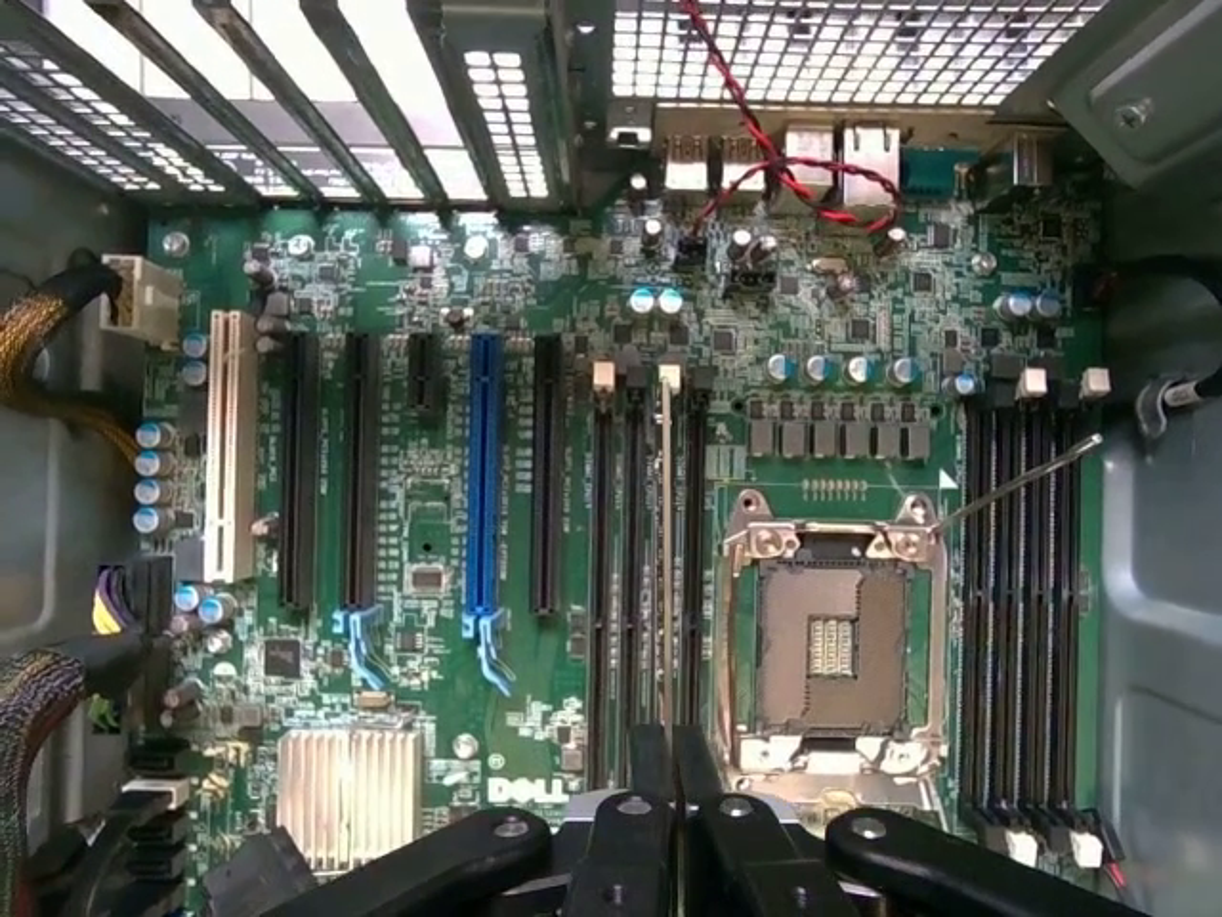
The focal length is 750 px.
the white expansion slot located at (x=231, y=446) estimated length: 85 mm
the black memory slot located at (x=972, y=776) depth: 248 mm
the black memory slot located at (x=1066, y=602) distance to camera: 245 mm
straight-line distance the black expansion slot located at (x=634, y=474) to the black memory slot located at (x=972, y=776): 151 mm
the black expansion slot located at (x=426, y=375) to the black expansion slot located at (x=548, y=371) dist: 40 mm
